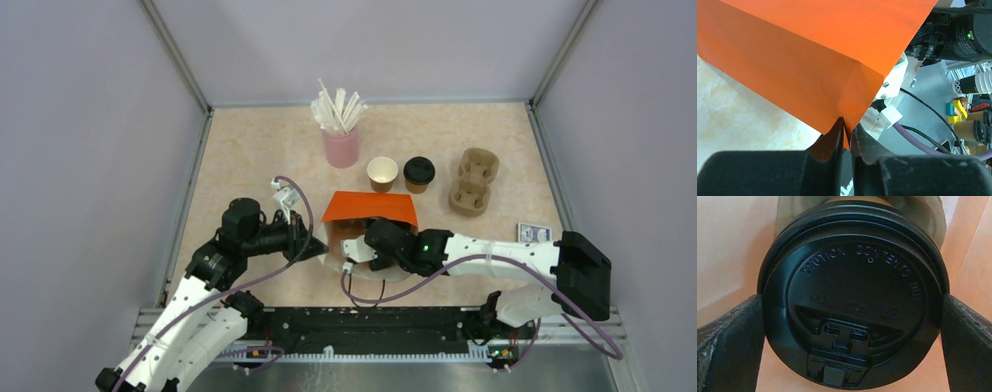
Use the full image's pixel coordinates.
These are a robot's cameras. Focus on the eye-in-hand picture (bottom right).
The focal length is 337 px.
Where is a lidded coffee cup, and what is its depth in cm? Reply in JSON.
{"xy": [852, 300], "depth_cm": 13.7}
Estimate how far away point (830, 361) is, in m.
0.145
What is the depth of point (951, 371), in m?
0.127
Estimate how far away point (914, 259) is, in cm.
12.7
